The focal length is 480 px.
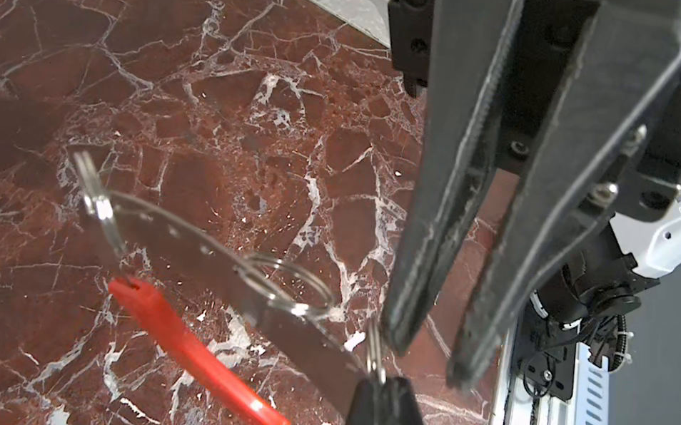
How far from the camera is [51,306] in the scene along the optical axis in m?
0.440

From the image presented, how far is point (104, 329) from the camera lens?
0.443 meters

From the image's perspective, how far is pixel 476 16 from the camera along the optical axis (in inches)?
4.15

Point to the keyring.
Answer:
[206,254]

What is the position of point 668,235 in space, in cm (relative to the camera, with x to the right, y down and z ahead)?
(28.9, 1.8, 40.5)

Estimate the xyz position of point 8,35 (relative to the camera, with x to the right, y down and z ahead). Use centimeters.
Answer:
(-36.1, -18.5, 53.9)

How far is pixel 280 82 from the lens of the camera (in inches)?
24.27

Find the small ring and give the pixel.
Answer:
[375,357]

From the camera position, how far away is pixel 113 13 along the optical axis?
23.33 inches

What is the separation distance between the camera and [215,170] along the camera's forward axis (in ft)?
1.758

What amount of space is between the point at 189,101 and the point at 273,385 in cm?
30.5

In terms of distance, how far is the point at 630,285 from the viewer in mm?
448

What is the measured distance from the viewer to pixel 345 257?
1.748 feet

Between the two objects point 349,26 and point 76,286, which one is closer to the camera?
point 76,286

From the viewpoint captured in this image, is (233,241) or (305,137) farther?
(305,137)

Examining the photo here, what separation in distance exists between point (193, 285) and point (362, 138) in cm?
26.0

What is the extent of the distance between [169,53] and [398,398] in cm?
58.6

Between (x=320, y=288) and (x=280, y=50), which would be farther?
(x=280, y=50)

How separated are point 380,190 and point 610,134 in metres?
0.495
